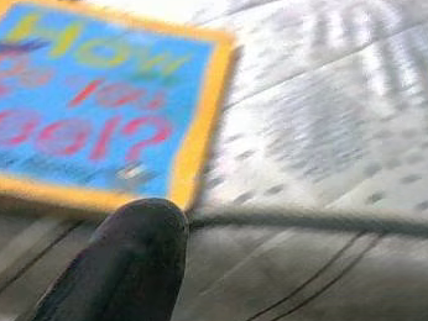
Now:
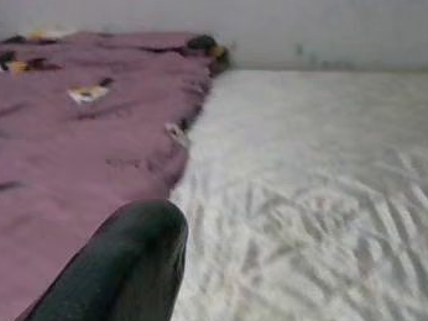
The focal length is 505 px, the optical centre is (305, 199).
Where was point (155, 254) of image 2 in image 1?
on the gripper
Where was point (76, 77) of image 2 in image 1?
out of view
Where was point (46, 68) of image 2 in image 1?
out of view
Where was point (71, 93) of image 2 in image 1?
out of view
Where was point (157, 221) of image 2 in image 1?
on the gripper
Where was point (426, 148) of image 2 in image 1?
out of view
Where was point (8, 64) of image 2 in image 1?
out of view
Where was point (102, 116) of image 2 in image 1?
out of view
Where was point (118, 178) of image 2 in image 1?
out of view
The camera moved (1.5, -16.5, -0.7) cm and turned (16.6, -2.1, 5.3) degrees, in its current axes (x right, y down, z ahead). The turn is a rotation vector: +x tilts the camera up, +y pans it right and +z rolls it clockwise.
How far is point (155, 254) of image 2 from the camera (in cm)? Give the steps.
Same point in image 1: it moves with the camera, so can't triangulate
Estimated depth ≈ 8.2 cm
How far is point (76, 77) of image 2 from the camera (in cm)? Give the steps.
Same point in image 1: out of view, so can't triangulate
Estimated depth ≈ 108.9 cm
